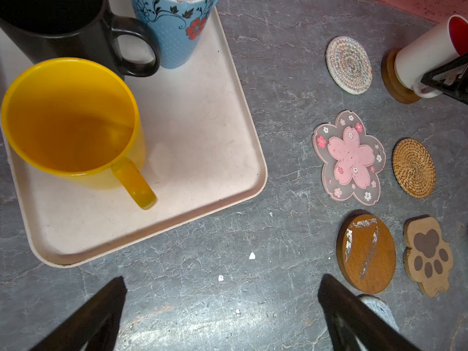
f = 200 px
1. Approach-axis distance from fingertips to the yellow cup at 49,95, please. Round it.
10 centimeters along the approach axis.
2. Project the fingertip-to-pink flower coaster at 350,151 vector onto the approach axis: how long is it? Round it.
Approx. 25 centimeters.
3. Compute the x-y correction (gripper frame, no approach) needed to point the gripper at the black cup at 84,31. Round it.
Aligning the claw with the black cup at 84,31 in the end effector's frame takes 10 centimeters left and 11 centimeters up.
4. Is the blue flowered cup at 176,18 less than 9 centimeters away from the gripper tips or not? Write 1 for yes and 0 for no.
0
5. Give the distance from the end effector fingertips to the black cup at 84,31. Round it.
Close to 19 centimeters.
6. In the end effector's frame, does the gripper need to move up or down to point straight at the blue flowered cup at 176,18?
In the gripper's frame, pointing straight at the blue flowered cup at 176,18 requires the gripper to move up.
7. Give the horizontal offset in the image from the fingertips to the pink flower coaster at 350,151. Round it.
22 centimeters right, roughly.
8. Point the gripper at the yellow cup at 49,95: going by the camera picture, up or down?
Up, toward the yellow cup at 49,95.
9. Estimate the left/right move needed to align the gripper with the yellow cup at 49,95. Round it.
Roughly 13 centimeters left for the yellow cup at 49,95.
